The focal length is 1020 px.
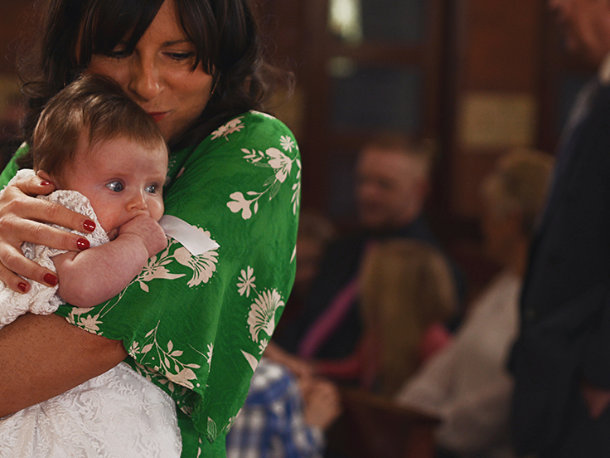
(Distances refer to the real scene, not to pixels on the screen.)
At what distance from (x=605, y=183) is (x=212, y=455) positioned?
1464 mm

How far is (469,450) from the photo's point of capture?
3283 mm

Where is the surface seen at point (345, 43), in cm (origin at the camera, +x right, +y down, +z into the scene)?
(31, -145, 802)

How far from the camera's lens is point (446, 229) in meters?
7.35

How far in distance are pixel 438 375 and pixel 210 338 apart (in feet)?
7.66

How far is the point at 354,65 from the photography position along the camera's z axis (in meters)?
8.09

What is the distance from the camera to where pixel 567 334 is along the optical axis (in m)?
2.46

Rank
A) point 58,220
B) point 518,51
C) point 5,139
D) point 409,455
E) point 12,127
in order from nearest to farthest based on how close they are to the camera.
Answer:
point 58,220 → point 5,139 → point 12,127 → point 409,455 → point 518,51

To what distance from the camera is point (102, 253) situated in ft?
3.95

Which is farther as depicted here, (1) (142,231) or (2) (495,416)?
(2) (495,416)

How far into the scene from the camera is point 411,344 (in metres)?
3.67

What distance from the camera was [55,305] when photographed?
121 cm

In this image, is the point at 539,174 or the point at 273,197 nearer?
the point at 273,197

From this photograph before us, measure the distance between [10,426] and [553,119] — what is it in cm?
790

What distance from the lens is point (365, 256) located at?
408cm

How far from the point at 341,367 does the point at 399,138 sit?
4.42ft

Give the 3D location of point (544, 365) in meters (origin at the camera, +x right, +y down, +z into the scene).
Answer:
(0.57, 0.32, 2.46)

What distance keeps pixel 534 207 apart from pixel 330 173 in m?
4.63

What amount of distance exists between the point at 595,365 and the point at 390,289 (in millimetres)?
1251

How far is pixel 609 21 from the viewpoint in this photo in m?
2.68

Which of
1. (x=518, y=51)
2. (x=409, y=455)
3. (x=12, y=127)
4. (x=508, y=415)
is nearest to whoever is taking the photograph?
(x=12, y=127)

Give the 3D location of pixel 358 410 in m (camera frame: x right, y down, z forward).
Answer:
(0.15, 0.50, 2.80)
